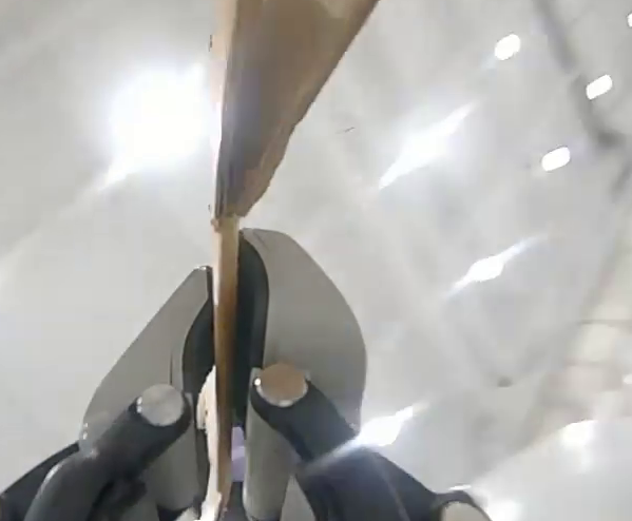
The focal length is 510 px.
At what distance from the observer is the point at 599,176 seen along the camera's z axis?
5381mm

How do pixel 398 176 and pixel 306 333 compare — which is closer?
pixel 306 333

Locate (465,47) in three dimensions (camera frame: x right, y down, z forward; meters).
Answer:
(1.368, -1.905, 4.877)

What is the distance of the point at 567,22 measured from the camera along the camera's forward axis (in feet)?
17.634

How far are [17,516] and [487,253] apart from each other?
5014 mm

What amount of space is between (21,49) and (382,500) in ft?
14.249

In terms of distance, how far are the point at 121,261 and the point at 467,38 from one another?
363.8cm

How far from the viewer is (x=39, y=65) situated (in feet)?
11.506

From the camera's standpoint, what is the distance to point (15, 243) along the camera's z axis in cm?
342.2

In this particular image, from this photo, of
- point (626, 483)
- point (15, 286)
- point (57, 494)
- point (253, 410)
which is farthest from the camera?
point (15, 286)

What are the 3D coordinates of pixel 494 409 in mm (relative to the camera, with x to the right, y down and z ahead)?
(1481, 1225, 4480)

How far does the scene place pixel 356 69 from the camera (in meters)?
4.403

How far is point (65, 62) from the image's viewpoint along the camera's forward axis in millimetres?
3586

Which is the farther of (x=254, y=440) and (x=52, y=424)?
(x=52, y=424)

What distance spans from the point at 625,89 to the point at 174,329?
256.33 inches

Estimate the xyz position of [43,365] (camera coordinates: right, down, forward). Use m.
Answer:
(-1.974, 0.798, 3.499)

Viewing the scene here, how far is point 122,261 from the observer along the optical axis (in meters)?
3.714

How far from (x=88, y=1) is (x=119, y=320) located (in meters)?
2.515

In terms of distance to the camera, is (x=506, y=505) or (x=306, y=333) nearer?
(x=306, y=333)

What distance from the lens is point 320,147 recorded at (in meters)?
4.234

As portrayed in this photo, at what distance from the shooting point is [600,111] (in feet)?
17.902

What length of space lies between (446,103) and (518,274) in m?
1.647

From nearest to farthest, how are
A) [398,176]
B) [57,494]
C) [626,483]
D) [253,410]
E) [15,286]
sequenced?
[57,494] < [253,410] < [626,483] < [15,286] < [398,176]
